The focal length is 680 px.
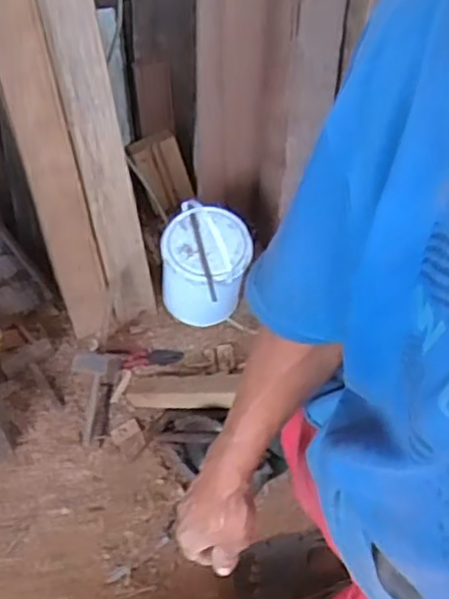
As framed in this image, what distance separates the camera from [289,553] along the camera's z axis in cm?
128.7

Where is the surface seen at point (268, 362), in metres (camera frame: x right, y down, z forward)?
(0.033, 0.052, 0.545)

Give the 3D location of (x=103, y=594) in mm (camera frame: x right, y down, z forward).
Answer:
(-235, 574, 1264)

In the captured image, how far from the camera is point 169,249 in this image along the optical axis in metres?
1.412

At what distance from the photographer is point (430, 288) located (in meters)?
0.296

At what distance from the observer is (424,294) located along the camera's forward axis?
30.5 cm

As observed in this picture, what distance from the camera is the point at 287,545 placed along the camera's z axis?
4.252ft

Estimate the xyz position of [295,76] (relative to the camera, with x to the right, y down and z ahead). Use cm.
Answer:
(13.3, -42.6, 138.5)

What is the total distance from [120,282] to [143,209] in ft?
0.822

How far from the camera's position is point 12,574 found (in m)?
1.273

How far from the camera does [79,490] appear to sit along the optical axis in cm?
135.9

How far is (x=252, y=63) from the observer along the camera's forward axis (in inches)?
58.97

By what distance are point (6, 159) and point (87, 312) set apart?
1.312ft

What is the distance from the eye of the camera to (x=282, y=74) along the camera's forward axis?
60.02 inches

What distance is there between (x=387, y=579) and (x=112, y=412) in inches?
39.04
